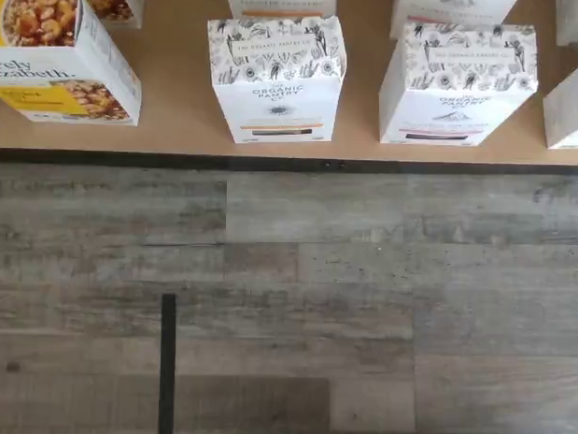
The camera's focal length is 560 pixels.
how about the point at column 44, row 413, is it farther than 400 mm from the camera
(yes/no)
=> yes
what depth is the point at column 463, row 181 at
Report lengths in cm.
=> Roughly 75.8 cm.
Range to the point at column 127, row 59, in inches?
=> 28.3 in or so.
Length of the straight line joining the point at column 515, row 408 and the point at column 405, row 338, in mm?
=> The distance is about 159 mm.
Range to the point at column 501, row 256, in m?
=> Depth: 0.738 m.
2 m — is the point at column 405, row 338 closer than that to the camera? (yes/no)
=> yes
